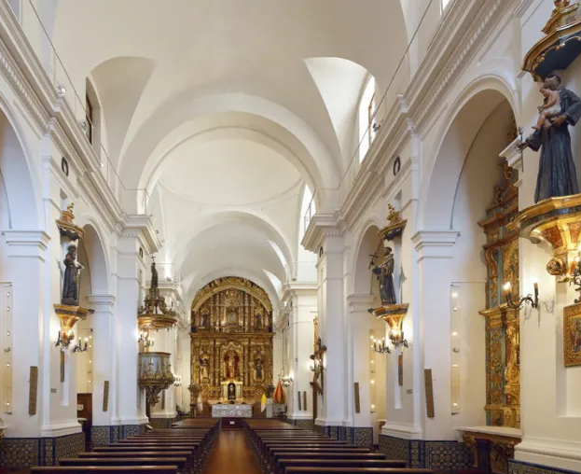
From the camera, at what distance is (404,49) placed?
42.4 ft

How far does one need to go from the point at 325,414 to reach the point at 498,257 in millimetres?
8930

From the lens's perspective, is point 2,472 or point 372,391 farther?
point 372,391

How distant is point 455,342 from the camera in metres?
11.9

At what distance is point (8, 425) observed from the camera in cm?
1153

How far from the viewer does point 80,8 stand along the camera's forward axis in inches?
508

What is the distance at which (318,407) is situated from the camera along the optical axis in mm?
21547

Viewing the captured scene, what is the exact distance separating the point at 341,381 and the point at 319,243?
3.81 meters

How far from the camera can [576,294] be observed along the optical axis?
22.2 feet

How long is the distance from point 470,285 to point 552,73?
5506mm

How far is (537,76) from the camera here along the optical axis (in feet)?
22.4

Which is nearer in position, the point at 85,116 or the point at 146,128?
the point at 85,116

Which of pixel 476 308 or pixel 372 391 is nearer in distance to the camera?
pixel 476 308

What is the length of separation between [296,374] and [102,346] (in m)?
10.0

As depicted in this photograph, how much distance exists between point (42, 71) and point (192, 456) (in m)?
5.81

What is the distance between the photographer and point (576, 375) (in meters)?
6.76

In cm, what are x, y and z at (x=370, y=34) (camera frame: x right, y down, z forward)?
(133, -339, 1390)

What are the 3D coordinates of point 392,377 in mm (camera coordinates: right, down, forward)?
(1688, 2343, 13956)

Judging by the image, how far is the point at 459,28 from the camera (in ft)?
31.2

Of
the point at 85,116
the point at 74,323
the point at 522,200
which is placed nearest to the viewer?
the point at 522,200

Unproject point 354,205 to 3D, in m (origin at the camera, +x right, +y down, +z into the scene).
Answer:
(1.36, -0.66, 17.65)

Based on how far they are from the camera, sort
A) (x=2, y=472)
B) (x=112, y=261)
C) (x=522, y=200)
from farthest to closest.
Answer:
(x=112, y=261), (x=2, y=472), (x=522, y=200)

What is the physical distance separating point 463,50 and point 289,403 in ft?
83.5
